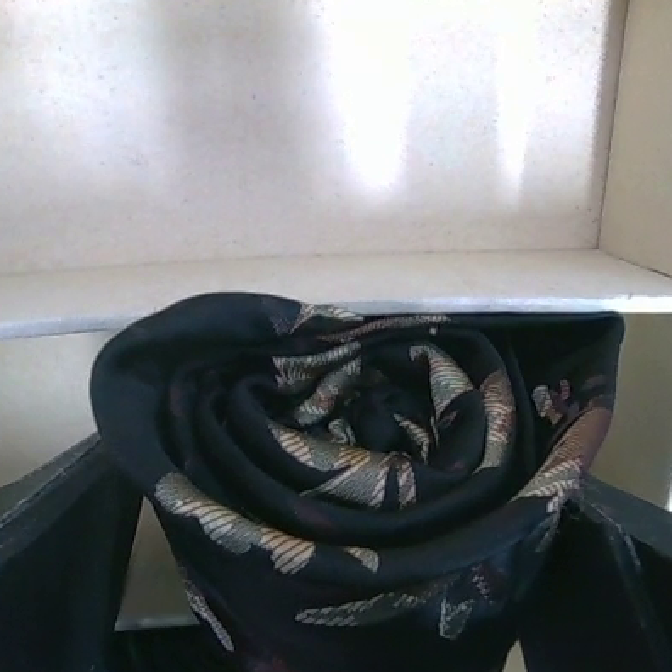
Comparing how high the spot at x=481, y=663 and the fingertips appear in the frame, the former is lower.
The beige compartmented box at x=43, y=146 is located 8.5 cm from the end effector's fingertips.
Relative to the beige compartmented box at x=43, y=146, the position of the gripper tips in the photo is lower.
